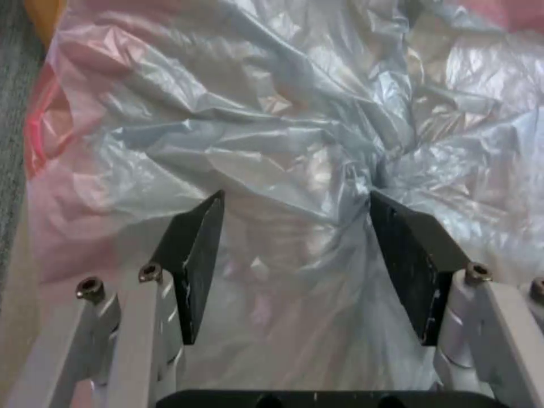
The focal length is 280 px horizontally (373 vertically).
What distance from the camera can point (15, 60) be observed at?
40.6cm

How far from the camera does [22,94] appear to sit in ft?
1.290

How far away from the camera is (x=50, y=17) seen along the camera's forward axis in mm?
353

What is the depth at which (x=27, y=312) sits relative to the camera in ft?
1.030

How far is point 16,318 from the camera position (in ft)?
1.017
